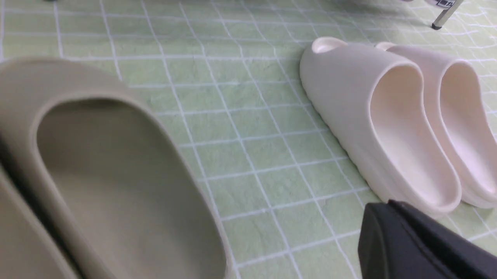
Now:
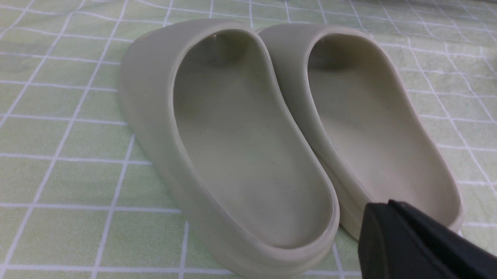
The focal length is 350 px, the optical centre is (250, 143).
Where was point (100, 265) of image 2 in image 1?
out of view
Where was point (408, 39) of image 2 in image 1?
[203, 44]
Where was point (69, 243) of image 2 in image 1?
out of view
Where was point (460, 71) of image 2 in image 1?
[253, 78]
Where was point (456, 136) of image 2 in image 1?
[244, 161]
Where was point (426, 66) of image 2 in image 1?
[221, 76]
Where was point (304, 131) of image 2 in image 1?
[50, 225]
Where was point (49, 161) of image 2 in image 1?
out of view
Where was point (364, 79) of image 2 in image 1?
[135, 126]
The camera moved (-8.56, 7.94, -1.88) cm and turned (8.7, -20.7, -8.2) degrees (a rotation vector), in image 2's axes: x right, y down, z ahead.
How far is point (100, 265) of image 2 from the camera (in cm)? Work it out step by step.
Same point in image 1: out of view, so can't triangulate
Depth by eye: about 19.9 cm
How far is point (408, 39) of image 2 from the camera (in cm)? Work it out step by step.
Same point in image 1: (203, 44)
Lens distortion: small
With the camera's turn undone = (203, 44) rotated by (-8.7, 20.7, 8.2) degrees = (341, 102)
Shift in x = 341 - 408 = -67 px
Pixels from centre = 341 - 250 = 91 px
Depth = (focal length * move right - pixels from centre * move ahead) / shift = (350 * (-8.56) - 91 * (-1.88)) / (-67) = (-2996 - (-171.08)) / (-67) = -2824.92 / (-67) = 42.2 cm
